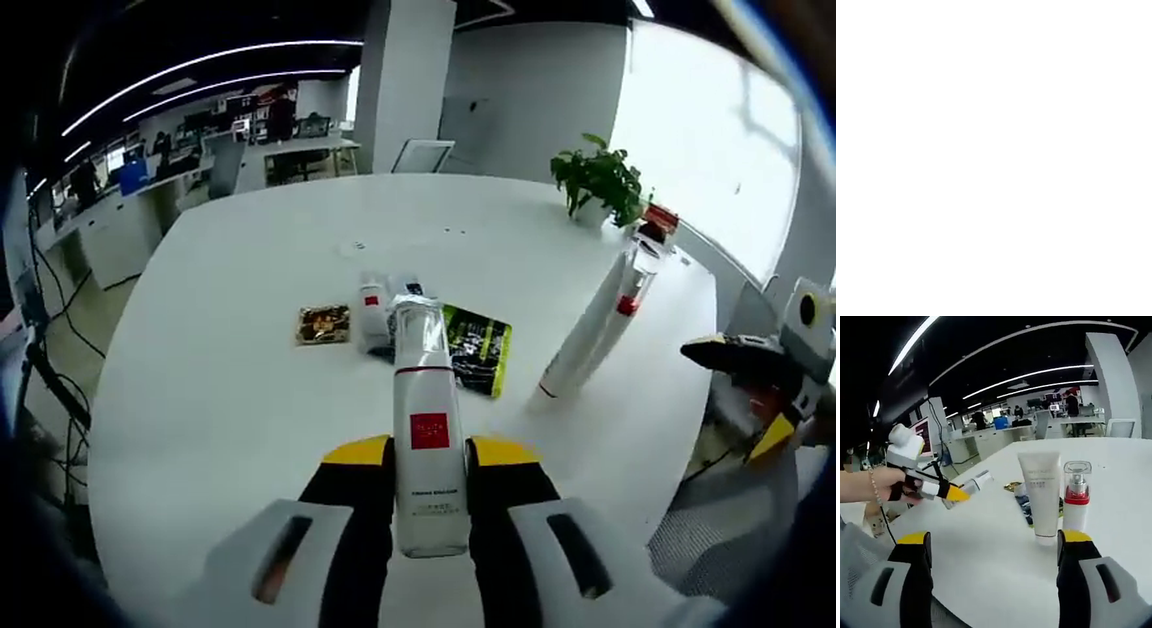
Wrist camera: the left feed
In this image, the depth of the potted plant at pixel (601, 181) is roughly 0.694 m.
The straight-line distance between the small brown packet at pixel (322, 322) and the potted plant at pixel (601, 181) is 0.915 m.
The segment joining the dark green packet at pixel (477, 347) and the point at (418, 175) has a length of 0.932 m.
